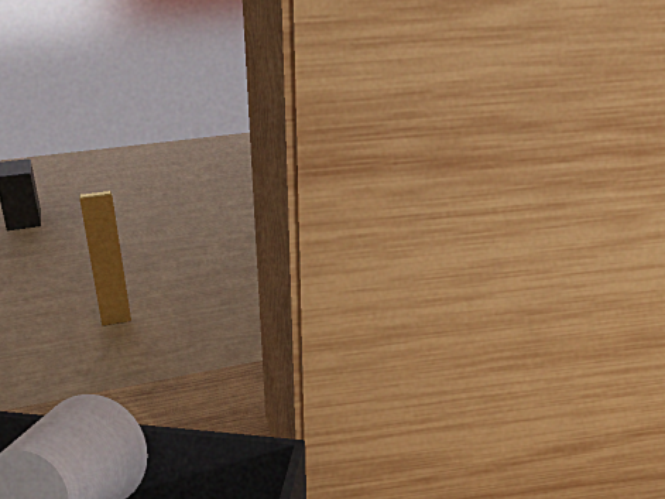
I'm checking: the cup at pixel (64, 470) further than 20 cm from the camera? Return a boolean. true
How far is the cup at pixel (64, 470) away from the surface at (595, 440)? about 40 cm
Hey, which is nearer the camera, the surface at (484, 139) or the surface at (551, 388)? the surface at (484, 139)
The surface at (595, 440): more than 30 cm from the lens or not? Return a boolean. true
